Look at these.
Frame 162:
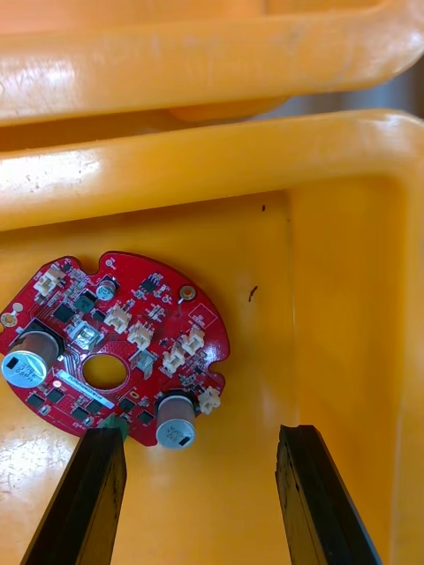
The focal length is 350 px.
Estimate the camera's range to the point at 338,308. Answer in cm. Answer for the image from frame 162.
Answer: 12.6 cm
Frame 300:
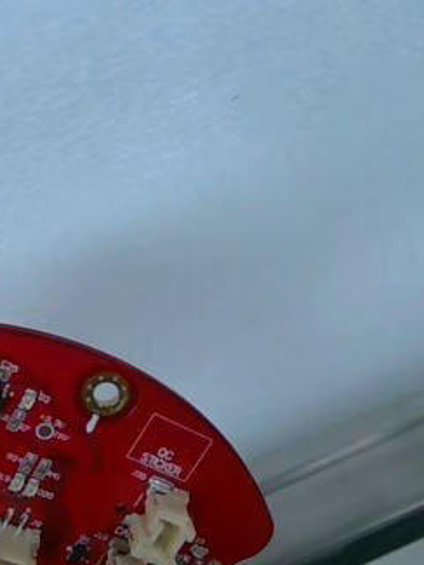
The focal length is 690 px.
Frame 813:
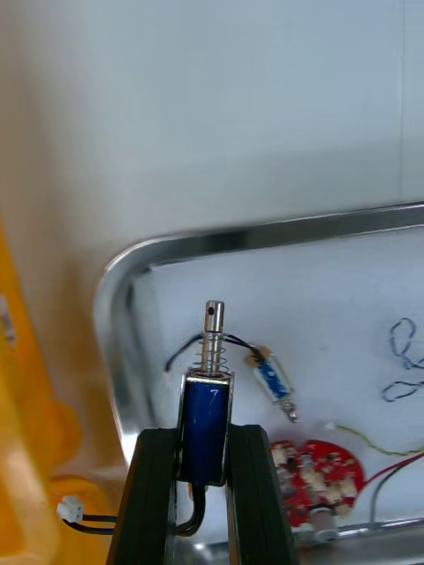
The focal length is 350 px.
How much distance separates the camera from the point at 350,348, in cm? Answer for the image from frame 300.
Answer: 19.4 cm
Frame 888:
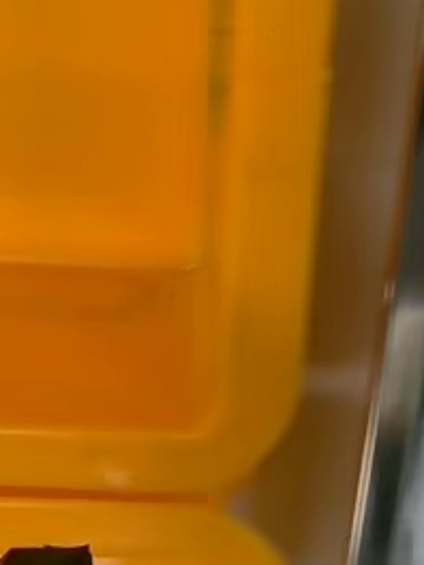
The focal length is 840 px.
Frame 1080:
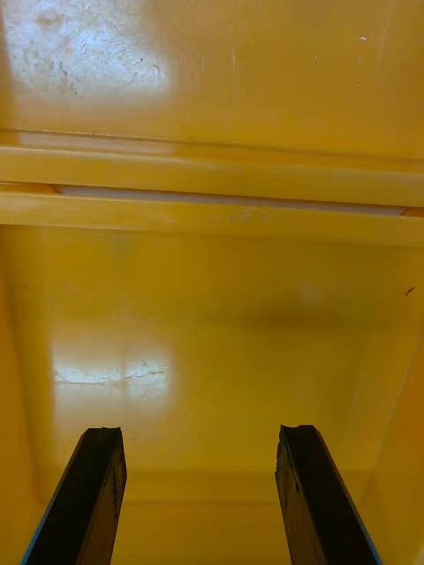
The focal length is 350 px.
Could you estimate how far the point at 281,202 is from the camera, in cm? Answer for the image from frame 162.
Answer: 14.5 cm
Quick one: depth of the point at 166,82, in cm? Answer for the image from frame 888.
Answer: 21.2 cm
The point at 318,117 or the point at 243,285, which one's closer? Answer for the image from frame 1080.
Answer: the point at 318,117
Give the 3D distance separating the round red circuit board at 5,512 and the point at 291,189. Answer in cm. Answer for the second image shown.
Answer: 11.6 cm
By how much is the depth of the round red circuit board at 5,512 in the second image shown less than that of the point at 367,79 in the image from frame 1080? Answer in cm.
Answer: 10.9 cm
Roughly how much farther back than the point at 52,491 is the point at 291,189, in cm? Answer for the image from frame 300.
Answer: 9.0 cm
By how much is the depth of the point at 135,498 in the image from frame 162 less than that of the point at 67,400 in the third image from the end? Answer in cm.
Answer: 3.8 cm
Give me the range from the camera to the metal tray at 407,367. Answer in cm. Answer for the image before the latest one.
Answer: 21.7 cm
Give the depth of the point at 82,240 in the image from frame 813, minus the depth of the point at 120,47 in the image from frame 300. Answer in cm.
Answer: 2.5 cm
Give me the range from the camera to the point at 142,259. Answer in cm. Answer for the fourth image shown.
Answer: 23.4 cm
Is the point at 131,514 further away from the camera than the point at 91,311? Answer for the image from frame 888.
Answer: no
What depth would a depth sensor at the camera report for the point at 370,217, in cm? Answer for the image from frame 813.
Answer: 16.3 cm
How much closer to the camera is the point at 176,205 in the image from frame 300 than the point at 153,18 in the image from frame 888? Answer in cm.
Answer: 3.2 cm
